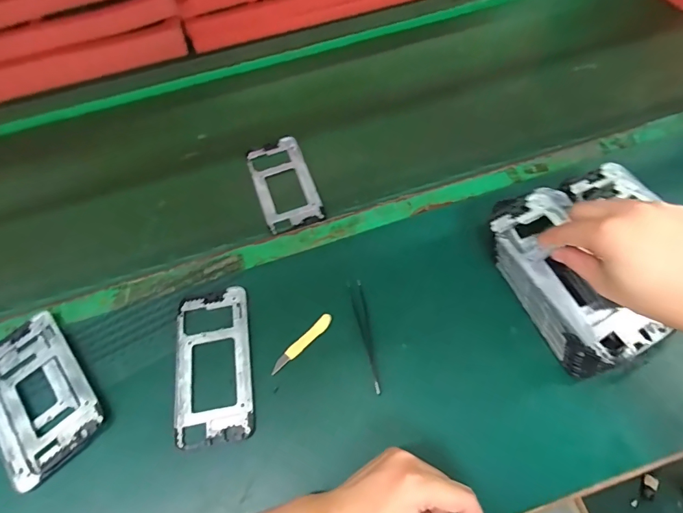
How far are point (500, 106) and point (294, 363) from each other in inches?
19.41

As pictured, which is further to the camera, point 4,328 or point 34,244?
point 34,244

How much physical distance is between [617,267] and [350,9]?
634 mm

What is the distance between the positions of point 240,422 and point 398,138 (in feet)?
1.397

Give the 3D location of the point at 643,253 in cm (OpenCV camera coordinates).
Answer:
(20.5, -0.2, 26.3)

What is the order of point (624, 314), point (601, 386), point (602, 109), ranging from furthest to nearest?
point (602, 109)
point (601, 386)
point (624, 314)

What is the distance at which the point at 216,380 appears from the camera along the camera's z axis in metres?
0.390

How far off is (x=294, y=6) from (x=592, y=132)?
51.9 centimetres

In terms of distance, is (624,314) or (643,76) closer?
(624,314)

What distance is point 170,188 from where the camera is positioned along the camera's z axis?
0.544 meters

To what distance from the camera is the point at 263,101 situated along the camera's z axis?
63.4cm

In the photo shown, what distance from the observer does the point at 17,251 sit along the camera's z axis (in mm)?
500

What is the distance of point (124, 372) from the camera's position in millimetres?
404

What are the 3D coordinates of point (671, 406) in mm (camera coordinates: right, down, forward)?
(299, 136, 351)

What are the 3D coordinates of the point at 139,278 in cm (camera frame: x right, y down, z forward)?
(-24.2, 2.6, 46.4)

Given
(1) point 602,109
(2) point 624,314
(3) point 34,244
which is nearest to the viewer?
(2) point 624,314

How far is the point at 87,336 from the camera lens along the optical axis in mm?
425

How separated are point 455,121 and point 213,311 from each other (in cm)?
43.9

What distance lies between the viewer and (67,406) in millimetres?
387

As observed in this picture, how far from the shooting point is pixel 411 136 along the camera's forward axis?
573mm

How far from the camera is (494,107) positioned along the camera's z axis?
0.599 m

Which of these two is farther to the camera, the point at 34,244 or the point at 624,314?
the point at 34,244

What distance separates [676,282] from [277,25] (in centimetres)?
69.0
